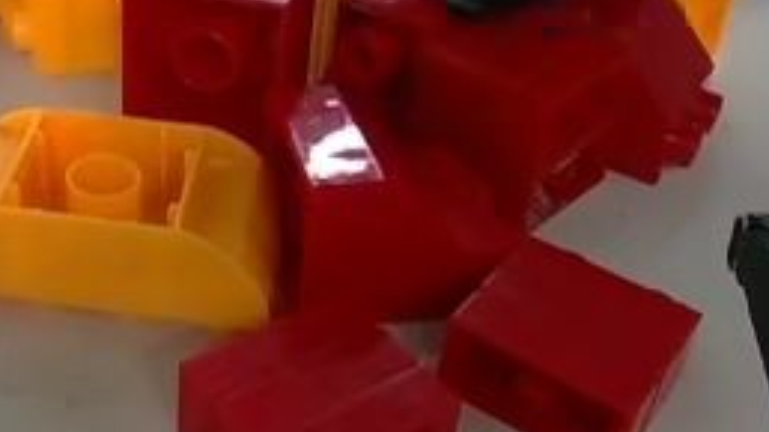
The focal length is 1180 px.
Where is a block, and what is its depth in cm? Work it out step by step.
Position in the image: (564, 350)
Edge pixels: (473, 299), (659, 399)
Span in pixels = √((659 − 473)² + (399 − 299)²) = 211 px
Actual span ≈ 3.2 cm
Depth = focal length × actual span ÷ span in pixels = 1180 × 3.2 ÷ 211 = 17.9 cm
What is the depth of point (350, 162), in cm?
19.5
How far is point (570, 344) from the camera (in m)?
0.18
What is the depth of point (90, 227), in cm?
19.2
